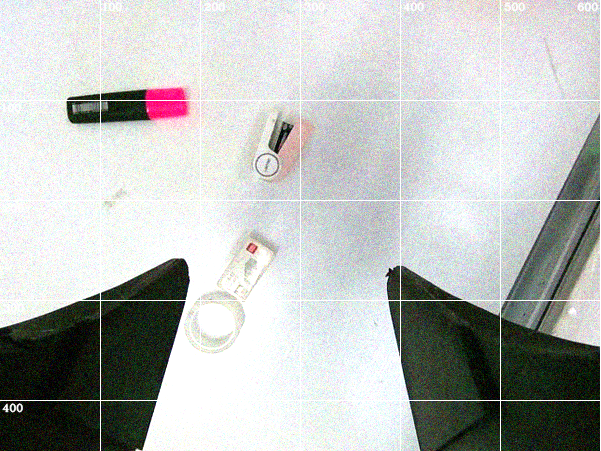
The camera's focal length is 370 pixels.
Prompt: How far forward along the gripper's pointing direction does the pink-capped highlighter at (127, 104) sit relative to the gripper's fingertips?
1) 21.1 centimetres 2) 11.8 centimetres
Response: 1

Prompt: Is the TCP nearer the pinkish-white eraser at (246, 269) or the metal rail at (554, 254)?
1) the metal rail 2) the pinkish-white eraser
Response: 2

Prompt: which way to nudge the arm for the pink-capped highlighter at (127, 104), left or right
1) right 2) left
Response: 2

